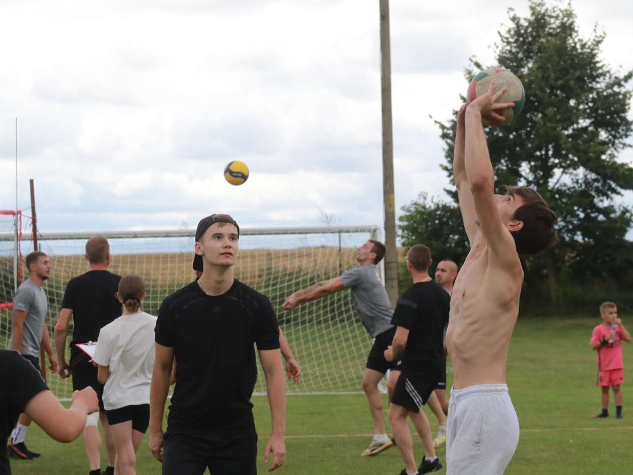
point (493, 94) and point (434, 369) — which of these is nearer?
point (493, 94)

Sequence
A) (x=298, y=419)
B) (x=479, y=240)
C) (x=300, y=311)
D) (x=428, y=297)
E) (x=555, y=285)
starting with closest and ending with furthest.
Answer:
1. (x=479, y=240)
2. (x=428, y=297)
3. (x=298, y=419)
4. (x=300, y=311)
5. (x=555, y=285)

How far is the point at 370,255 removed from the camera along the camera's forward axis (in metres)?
10.0

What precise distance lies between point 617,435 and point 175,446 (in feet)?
26.6

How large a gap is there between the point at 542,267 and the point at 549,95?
6836 millimetres

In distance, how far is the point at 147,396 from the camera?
6.80 metres

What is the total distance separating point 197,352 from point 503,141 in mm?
33177

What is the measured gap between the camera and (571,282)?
37346mm

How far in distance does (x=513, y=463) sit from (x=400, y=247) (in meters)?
31.5

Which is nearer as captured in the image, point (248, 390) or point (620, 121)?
point (248, 390)

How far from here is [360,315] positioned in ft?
33.4

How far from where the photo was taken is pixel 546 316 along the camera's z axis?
118ft

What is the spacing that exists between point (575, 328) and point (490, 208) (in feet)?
97.9

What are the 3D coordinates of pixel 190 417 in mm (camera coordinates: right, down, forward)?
(-650, 928, 4609)

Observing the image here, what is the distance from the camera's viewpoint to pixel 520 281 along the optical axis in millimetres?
3784

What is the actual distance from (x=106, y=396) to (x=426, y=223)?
30.8m

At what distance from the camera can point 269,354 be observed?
15.8ft

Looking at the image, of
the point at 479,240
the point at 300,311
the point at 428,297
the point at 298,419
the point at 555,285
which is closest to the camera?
the point at 479,240

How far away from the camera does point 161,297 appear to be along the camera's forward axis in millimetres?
16999

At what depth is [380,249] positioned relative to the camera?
10085mm

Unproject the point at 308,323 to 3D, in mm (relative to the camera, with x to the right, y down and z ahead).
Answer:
(-164, 1683, 17574)

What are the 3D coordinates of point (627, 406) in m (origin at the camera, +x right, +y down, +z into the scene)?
(4.92, 2.68, 14.49)

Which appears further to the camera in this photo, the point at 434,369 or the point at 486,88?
the point at 434,369
